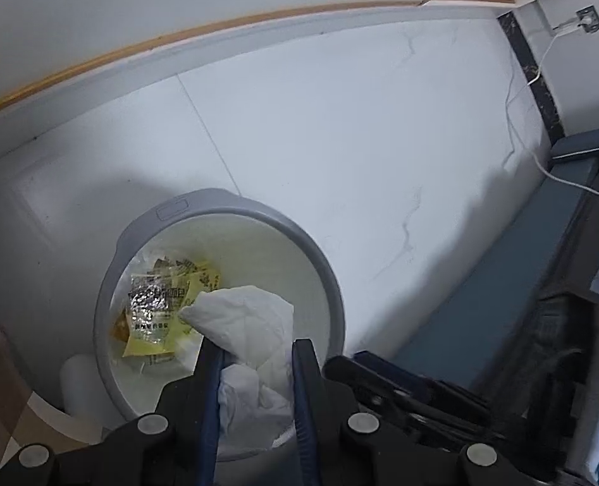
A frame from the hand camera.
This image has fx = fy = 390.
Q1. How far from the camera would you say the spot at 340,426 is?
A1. 3 inches.

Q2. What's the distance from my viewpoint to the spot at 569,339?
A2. Looks like 6 inches.

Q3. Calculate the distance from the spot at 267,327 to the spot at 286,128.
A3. Around 21 inches, point to point.

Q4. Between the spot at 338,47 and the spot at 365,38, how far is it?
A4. About 4 inches.

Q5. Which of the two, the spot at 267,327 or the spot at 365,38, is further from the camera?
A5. The spot at 365,38 lies farther out.

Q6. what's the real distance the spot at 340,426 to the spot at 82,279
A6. Around 18 inches.

